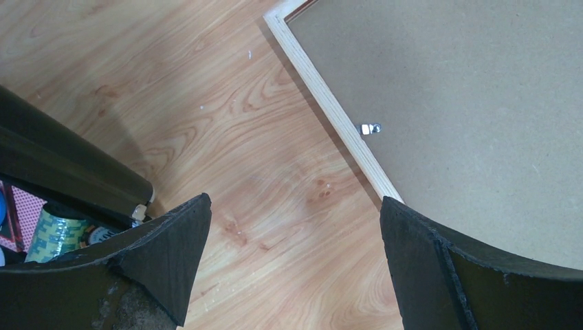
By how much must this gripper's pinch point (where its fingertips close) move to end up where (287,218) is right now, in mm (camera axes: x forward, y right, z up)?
(116, -7, -28)

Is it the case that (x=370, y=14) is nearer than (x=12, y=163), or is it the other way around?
(x=12, y=163)

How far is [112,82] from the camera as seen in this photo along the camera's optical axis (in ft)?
0.926

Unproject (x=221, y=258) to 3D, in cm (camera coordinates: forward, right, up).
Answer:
(27.5, -7.0, -8.4)

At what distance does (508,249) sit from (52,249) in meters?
0.379

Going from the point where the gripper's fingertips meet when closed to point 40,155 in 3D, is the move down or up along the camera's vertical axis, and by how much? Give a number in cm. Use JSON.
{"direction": "up", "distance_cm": 2.3}

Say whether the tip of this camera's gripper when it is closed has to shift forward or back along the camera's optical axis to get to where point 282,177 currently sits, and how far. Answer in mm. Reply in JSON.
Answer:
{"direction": "forward", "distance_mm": 115}

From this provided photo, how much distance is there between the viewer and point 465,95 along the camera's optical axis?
240 mm

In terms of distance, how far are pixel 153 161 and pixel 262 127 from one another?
0.364ft

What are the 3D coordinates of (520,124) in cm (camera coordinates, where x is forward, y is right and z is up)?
(23.6, 17.9, 3.4)

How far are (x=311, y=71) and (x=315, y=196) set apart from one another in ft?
0.356

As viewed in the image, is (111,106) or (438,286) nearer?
(438,286)

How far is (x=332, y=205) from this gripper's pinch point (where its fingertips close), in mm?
116

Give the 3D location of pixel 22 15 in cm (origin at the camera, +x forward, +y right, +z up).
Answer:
(29.1, -27.1, 15.0)

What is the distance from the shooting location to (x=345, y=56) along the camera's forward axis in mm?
252

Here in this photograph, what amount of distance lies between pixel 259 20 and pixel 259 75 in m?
0.049

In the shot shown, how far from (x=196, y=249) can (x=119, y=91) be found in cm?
22.6

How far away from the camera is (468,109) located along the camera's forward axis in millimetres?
241

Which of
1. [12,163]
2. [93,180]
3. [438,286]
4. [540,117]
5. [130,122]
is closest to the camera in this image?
[438,286]

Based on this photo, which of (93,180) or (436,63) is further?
(436,63)

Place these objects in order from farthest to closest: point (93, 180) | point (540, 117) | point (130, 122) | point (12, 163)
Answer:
point (130, 122) > point (540, 117) > point (93, 180) > point (12, 163)

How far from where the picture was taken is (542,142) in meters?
0.234

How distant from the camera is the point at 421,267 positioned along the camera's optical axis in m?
0.101

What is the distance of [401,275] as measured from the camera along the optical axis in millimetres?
120

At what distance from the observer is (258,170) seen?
26.7 centimetres

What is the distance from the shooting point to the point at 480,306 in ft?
0.227
